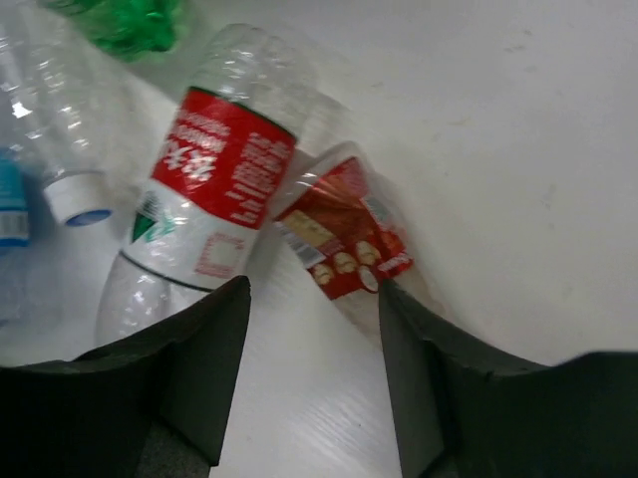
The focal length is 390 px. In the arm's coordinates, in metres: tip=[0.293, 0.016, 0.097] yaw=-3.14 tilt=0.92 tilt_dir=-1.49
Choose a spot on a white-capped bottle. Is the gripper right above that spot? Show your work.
White-capped bottle: pixel (78, 194)
Spot straight below the gripper: (327, 278)
Gap right in the image: about -0.133 m
Gap up in the image: about 0.042 m
Image right, in the arm's axes = (cos(yaw), sin(yaw)) = (cos(-3.14), sin(-3.14)) = (-1.000, -0.002)
Image up, in the arm's axes = (-sin(yaw), cos(yaw)) = (0.002, -1.000)
Move = gap right * image right + gap up * image up = -0.133 * (-1.000, -0.002) + 0.042 * (0.002, -1.000) = (0.133, -0.042) m
Target = tip + move = (0.293, 0.016) + (0.133, -0.042) = (0.426, -0.026) m
Distance to move = sqrt(0.133^2 + (-0.042)^2) = 0.139 m
Lined up (within 0.02 m)? 0.139 >= 0.02, so no
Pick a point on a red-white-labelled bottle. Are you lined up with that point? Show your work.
Red-white-labelled bottle: pixel (214, 160)
Spot straight below the gripper: (327, 278)
Gap right in the image: about -0.049 m
Gap up in the image: about 0.054 m
Image right, in the arm's axes = (cos(yaw), sin(yaw)) = (cos(-3.14), sin(-3.14)) = (-1.000, -0.002)
Image up, in the arm's axes = (-sin(yaw), cos(yaw)) = (0.002, -1.000)
Move = gap right * image right + gap up * image up = -0.049 * (-1.000, -0.002) + 0.054 * (0.002, -1.000) = (0.049, -0.054) m
Target = tip + move = (0.293, 0.016) + (0.049, -0.054) = (0.342, -0.038) m
Distance to move = sqrt(0.049^2 + (-0.054)^2) = 0.073 m
Lined up (within 0.02 m)? 0.073 >= 0.02, so no
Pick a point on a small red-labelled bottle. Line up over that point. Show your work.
Small red-labelled bottle: pixel (344, 233)
Spot straight below the gripper: (327, 278)
Gap right in the image: about 0.010 m
Gap up in the image: about 0.021 m
Image right, in the arm's axes = (cos(yaw), sin(yaw)) = (cos(-3.14), sin(-3.14)) = (-1.000, -0.002)
Image up, in the arm's axes = (-sin(yaw), cos(yaw)) = (0.002, -1.000)
Move = gap right * image right + gap up * image up = 0.010 * (-1.000, -0.002) + 0.021 * (0.002, -1.000) = (-0.010, -0.021) m
Target = tip + move = (0.293, 0.016) + (-0.010, -0.021) = (0.283, -0.005) m
Distance to move = sqrt((-0.010)^2 + (-0.021)^2) = 0.023 m
Lined up already (within 0.02 m)? 0.023 >= 0.02, so no
